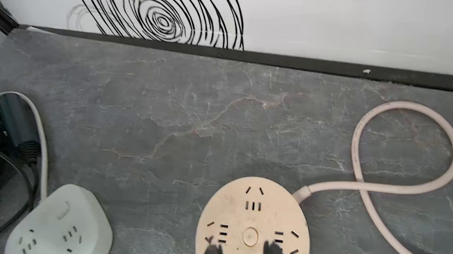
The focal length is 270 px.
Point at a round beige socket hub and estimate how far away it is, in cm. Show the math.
Location: (251, 220)
Edge pixels: (200, 215), (309, 236)
Size in the image = sqrt((309 - 200)**2 + (236 - 215)**2) = 111 px
True size ~ 10.6 cm
Depth = focal length * true size / size in the image = 270 * 10.6 / 111 = 25.8 cm
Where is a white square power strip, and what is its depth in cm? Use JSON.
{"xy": [58, 231], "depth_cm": 29.2}
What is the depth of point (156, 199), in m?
0.319
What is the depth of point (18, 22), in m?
0.628
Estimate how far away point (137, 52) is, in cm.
45.7
